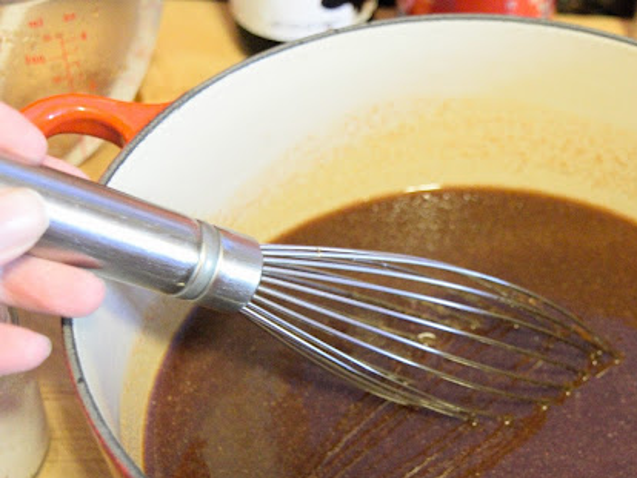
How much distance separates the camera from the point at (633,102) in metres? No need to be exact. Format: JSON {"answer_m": 0.66}
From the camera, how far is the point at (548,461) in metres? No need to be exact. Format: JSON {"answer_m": 0.60}
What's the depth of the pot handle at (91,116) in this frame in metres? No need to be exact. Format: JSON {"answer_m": 0.56}
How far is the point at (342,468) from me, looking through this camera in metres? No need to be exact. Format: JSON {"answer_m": 0.59}
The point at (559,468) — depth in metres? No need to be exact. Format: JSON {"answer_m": 0.59}
